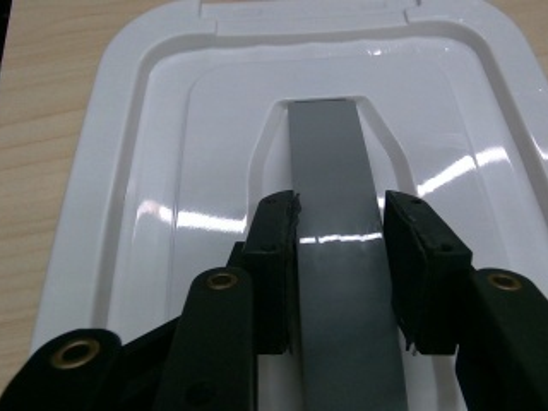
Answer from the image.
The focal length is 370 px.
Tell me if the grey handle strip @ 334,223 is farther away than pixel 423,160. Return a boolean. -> False
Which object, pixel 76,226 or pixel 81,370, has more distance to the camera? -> Pixel 76,226
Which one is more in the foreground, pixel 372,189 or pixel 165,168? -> Pixel 372,189
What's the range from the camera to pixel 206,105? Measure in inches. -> Approx. 5.5 inches
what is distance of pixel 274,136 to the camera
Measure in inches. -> Approx. 4.9 inches
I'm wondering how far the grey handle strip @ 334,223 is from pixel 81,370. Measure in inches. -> Approx. 2.3 inches
